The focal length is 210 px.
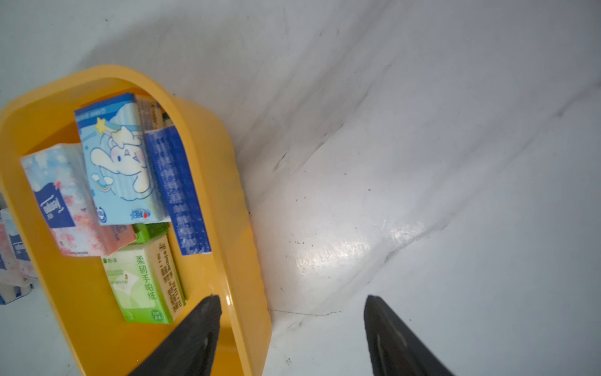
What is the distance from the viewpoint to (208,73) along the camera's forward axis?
0.524 ft

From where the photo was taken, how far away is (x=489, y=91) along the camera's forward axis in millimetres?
124

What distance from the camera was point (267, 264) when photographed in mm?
186

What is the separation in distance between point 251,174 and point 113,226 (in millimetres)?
105

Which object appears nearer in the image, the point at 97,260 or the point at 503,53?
the point at 503,53

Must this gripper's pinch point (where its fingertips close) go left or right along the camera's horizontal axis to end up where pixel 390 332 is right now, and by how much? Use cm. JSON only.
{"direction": "right", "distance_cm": 3.4}

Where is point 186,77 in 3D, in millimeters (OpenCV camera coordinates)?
(-83, -80, 164)

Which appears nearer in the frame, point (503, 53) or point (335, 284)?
point (503, 53)

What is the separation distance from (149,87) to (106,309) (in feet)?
0.653

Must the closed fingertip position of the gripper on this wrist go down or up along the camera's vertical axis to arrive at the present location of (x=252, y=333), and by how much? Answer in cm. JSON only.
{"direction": "down", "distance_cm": 3.8}

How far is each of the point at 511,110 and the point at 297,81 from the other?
5.12 inches

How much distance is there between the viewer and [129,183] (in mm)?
126

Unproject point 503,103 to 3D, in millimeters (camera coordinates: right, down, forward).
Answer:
(124, -46, 123)

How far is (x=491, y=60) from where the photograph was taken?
0.120 metres

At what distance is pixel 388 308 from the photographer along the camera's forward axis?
85 millimetres

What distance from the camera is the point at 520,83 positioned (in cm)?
11.9

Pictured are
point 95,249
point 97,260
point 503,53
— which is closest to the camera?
point 503,53

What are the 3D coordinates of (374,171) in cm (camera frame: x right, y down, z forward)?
(5.7, -1.1, 14.8)

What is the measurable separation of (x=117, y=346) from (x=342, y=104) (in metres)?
0.277

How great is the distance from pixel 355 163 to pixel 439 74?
69 mm

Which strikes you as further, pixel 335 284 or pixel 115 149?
pixel 335 284

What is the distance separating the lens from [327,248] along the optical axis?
0.555ft

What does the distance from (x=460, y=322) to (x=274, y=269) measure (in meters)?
0.147

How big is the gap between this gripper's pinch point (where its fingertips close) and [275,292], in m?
0.103

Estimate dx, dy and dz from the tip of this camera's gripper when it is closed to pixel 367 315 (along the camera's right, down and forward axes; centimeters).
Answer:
(3.2, 0.1, -0.3)

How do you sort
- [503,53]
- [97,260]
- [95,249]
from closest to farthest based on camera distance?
[503,53] < [95,249] < [97,260]

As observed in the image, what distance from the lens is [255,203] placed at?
0.574 feet
